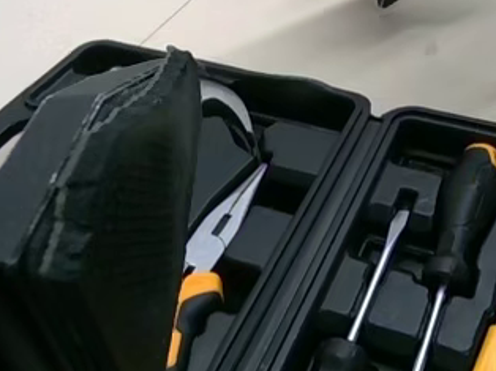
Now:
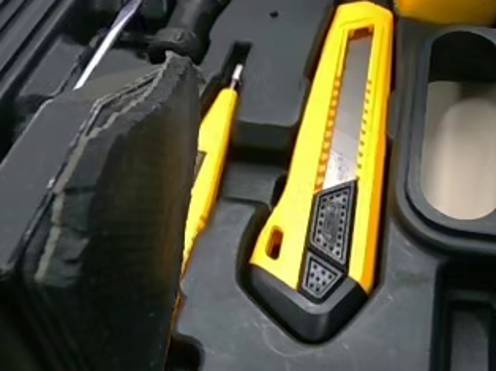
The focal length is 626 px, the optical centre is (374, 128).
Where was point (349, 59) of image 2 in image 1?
out of view
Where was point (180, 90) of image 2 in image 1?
on the gripper
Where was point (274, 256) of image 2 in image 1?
out of view
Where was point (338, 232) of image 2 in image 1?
out of view
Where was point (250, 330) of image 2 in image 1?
out of view
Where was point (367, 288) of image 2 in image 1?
out of view
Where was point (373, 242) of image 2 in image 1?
out of view
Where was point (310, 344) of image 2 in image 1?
out of view
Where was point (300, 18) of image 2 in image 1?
out of view
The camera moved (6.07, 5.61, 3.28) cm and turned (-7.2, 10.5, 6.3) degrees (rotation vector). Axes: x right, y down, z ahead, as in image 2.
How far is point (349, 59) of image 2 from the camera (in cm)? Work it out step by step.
In image 1: out of view, so can't triangulate
Estimated depth ≈ 23.2 cm
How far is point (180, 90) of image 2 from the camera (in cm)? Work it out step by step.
In image 1: it moves with the camera, so can't triangulate
Estimated depth ≈ 8.8 cm
